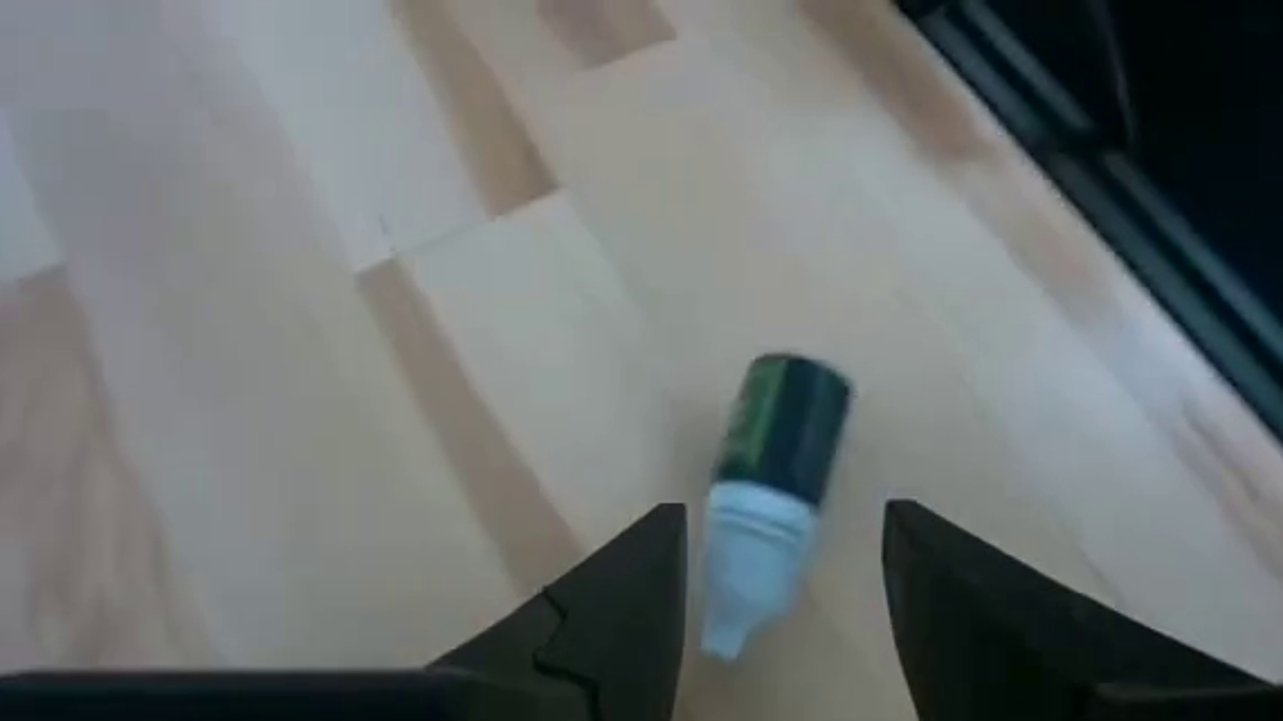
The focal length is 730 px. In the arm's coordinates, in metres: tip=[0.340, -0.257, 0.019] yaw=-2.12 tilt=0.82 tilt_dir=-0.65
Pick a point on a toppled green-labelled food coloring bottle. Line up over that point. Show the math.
Toppled green-labelled food coloring bottle: pixel (767, 495)
Going straight down, the gripper lands at: (786, 545)
Error right in the picture: about -0.003 m
Error up in the picture: about 0.007 m
Picture right, in the arm's axes = (cos(yaw), sin(yaw)) = (cos(-2.12), sin(-2.12)) = (-0.522, -0.853)
Picture up, in the arm's axes = (-sin(yaw), cos(yaw)) = (0.853, -0.522)
Move = error right * picture right + error up * picture up = -0.003 * (-0.522, -0.853) + 0.007 * (0.853, -0.522) = (0.008, -0.001) m
Target = tip + move = (0.340, -0.257) + (0.008, -0.001) = (0.348, -0.258) m
Distance to move = sqrt(0.008^2 + (-0.001)^2) = 0.008 m
Lined up before moving (within 0.02 m)? 0.008 < 0.02, so yes
